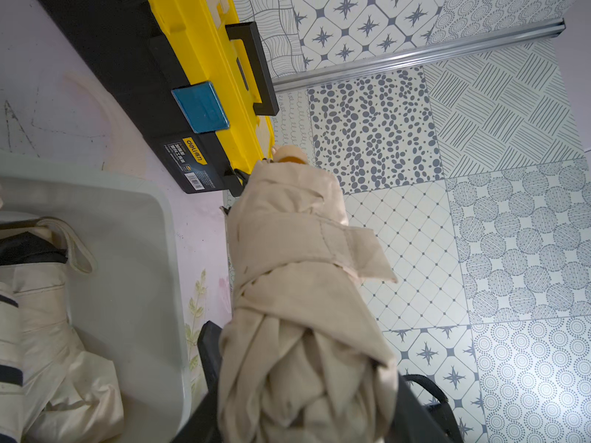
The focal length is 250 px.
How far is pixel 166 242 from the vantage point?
234mm

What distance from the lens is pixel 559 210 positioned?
0.583 meters

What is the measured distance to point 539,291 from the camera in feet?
1.909

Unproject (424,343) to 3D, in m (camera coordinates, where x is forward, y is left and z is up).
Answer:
(0.630, -0.334, -0.294)

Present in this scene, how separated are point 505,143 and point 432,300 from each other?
434 millimetres

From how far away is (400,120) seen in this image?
687 mm

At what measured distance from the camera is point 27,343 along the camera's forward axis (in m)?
0.198

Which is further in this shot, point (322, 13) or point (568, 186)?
point (568, 186)

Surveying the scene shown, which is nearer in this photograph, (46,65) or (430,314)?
(46,65)

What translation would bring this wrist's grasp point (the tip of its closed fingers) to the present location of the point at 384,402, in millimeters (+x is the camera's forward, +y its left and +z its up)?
(-35, -17, 6)

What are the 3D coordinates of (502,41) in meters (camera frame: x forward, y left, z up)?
(0.631, -0.562, 0.457)

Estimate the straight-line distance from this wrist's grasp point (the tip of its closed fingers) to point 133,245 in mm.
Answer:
209

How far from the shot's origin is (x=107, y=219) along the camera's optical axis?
232mm

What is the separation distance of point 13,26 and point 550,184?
994 mm

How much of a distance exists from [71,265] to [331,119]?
668 mm

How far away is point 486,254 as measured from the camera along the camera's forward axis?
0.612m

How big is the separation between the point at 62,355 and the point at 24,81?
261mm

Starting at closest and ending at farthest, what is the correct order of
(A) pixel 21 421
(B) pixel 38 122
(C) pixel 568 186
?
(A) pixel 21 421 → (B) pixel 38 122 → (C) pixel 568 186

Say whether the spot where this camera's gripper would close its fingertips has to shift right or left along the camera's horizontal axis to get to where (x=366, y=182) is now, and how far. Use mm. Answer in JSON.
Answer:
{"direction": "right", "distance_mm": 196}

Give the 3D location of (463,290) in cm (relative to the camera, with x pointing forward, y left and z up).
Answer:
(61.8, -43.1, -16.6)

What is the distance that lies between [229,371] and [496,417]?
836mm

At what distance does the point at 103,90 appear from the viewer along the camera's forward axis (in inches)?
14.17

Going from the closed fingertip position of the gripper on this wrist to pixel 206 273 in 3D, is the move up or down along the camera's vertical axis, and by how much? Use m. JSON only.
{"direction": "down", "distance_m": 0.058}

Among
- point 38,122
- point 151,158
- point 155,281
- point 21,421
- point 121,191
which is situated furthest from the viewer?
point 151,158

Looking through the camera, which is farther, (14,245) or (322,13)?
(322,13)

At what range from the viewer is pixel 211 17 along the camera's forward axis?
11.84 inches

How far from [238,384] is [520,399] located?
0.844 m
